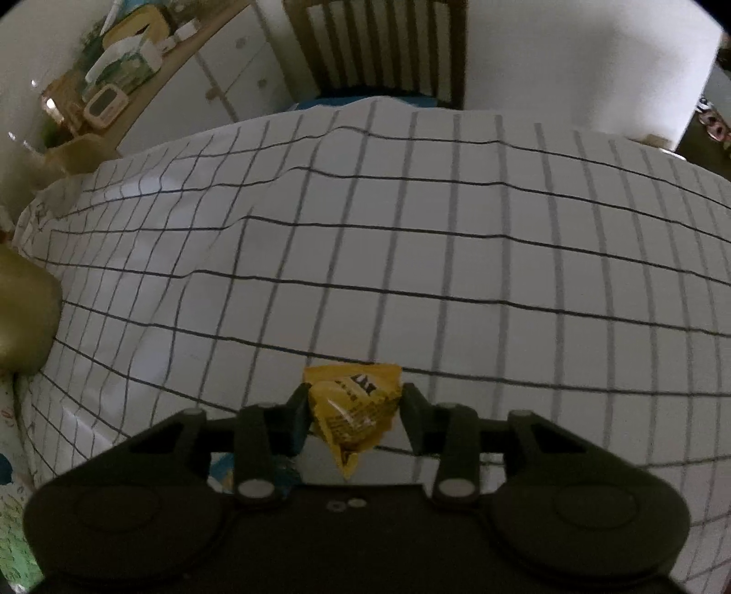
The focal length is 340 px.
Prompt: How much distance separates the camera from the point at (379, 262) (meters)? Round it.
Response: 0.23

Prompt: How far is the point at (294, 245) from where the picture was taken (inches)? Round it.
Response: 10

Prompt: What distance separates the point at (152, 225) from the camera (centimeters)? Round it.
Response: 30

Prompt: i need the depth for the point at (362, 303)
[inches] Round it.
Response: 9

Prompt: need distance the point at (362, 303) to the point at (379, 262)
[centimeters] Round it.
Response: 3

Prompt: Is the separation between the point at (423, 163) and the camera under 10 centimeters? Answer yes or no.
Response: no

